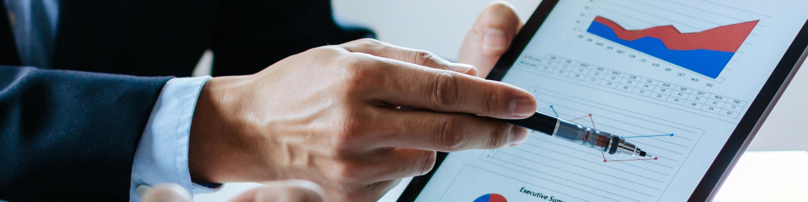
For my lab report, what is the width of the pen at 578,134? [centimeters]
It measures about 0.9 cm.
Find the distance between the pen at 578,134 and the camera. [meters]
Looks like 0.274 m.
